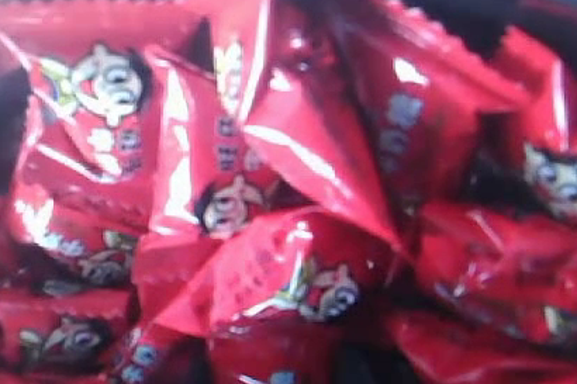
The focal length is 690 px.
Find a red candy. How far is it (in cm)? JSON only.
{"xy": [549, 283], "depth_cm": 9.2}
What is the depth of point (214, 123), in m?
0.103
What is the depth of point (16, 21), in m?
0.100
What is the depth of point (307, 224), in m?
0.097
